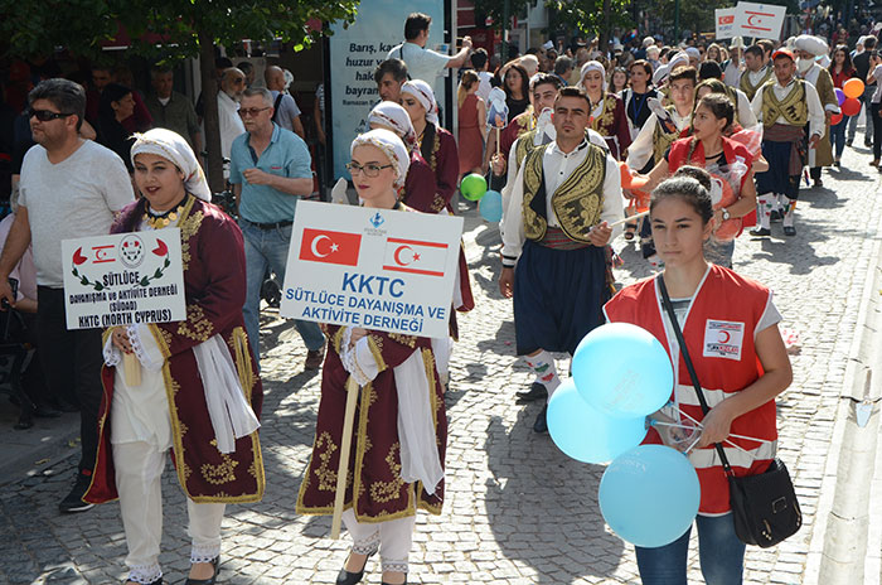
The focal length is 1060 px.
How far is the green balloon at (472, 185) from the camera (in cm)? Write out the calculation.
Edge pixels: (473, 172), (473, 202)
Actual size ≈ 28.8 cm
Size in pixels = 202 - 172 = 30 px
Distance from the camera = focal length · actual size / size in pixels = 1060 · 28.8 / 30 = 1017.6 cm
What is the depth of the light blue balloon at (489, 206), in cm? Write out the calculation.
Edge pixels: (490, 189), (490, 222)
Actual size ≈ 31.0 cm
Size in pixels = 222 - 189 = 33 px
Distance from the camera = focal length · actual size / size in pixels = 1060 · 31.0 / 33 = 995.8 cm
